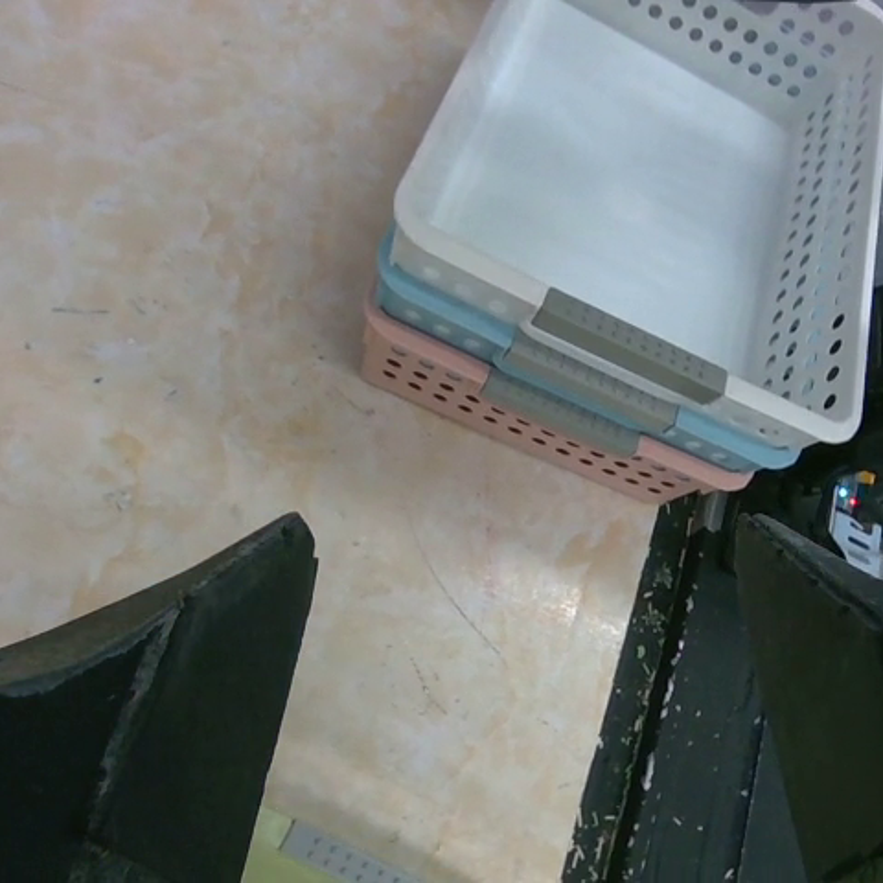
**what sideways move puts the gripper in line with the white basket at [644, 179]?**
Right 2.7 inches

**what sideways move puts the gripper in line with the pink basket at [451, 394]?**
Left 1.5 inches

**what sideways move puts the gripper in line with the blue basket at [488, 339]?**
Left 0.6 inches

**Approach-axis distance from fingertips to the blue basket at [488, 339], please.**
5.9 inches

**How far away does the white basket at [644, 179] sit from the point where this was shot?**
16.5 inches

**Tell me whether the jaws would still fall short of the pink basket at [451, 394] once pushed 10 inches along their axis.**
No

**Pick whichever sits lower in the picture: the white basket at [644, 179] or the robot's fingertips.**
The robot's fingertips

